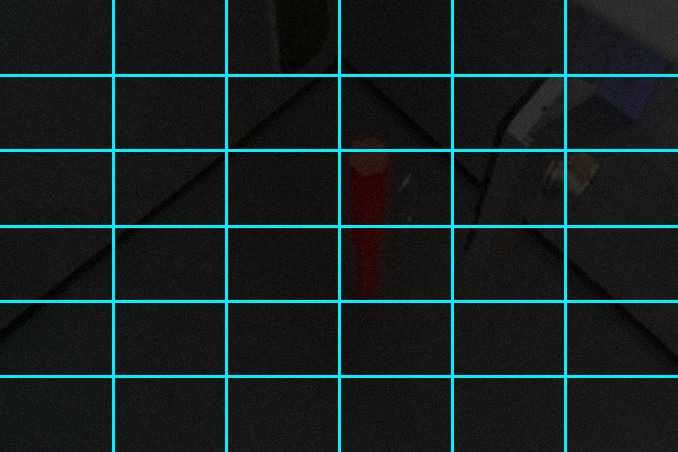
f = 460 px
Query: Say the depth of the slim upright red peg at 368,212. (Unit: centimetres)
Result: 26.0 centimeters
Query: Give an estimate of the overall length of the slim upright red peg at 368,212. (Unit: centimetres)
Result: 10.1 centimeters
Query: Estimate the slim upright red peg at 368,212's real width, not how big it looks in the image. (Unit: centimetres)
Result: 2.2 centimeters
